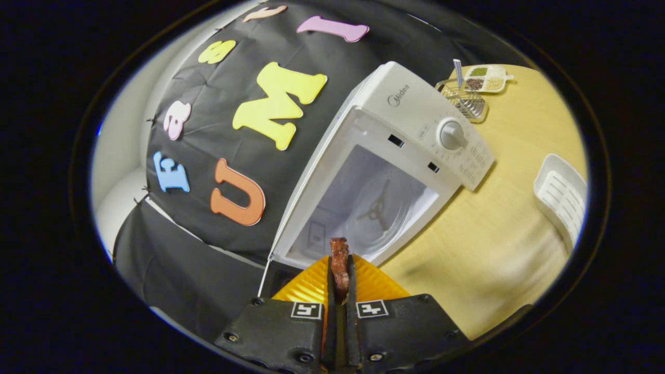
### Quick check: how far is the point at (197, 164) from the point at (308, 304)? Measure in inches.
31.8 in.

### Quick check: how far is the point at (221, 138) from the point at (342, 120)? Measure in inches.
26.0 in.

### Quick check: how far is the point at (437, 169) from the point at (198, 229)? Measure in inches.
41.7 in.

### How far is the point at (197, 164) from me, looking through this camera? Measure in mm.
551 mm.

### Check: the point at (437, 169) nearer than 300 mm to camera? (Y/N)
Y.

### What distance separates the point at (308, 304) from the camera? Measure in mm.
61 mm.

